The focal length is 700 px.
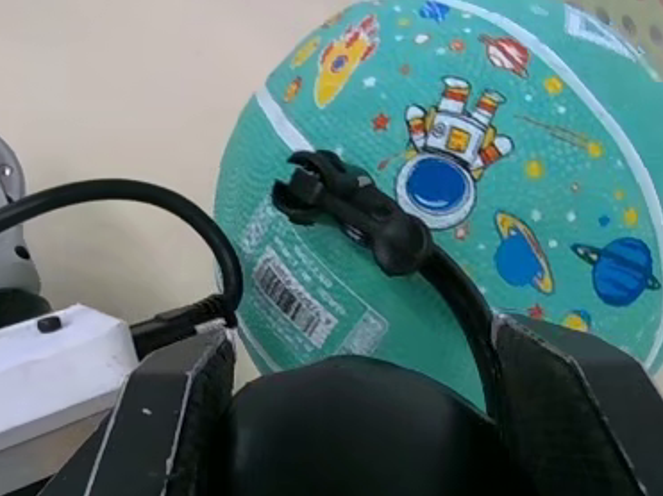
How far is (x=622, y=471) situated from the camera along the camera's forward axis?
6.2 centimetres

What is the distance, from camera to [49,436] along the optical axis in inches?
6.07

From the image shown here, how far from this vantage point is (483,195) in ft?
0.633

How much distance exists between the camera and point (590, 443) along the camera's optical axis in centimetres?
6.7

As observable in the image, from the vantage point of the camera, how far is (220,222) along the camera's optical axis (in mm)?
228

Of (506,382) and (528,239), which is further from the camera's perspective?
(528,239)

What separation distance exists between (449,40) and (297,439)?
0.526ft

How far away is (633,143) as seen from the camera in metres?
0.205

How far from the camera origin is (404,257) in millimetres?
168

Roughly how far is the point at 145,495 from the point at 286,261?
0.145 meters

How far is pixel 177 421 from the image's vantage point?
69mm

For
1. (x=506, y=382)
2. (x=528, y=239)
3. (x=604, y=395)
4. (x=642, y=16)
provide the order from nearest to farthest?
(x=604, y=395) < (x=506, y=382) < (x=528, y=239) < (x=642, y=16)

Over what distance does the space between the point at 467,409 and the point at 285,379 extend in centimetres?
2.3

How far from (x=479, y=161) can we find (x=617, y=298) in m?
0.058

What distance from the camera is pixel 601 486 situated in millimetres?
65

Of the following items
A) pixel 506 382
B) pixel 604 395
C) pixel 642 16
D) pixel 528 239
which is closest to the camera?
pixel 604 395

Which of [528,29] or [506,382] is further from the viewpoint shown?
[528,29]

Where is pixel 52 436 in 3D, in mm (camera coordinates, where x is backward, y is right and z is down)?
(-155, -65, 44)

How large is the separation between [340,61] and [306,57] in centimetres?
1.7

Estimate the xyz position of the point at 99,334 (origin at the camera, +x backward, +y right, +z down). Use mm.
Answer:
(-165, -56, 21)

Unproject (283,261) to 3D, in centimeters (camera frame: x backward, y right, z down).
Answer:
(-20.5, -1.4, 0.4)

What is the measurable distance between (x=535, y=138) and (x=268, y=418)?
141mm

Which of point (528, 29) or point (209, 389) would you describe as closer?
point (209, 389)
